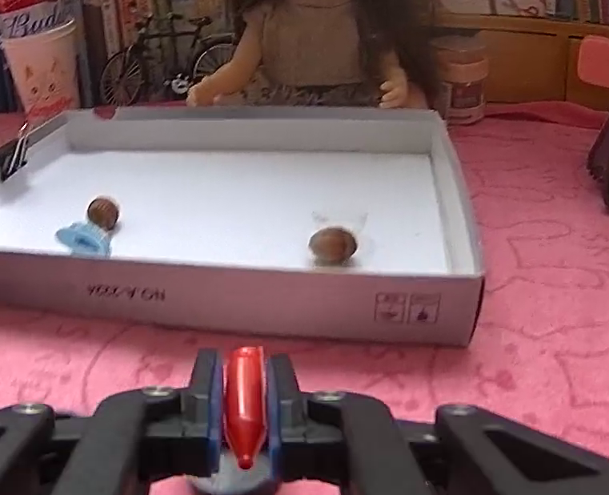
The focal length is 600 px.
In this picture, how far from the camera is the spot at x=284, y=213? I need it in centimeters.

35.9 centimeters

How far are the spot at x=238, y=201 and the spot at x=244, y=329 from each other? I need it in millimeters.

136 millimeters

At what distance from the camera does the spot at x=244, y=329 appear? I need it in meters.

0.257 meters

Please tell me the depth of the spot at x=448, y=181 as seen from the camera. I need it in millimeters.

346 millimeters

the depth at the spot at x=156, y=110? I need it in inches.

17.8 inches

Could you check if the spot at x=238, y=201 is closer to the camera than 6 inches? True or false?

false

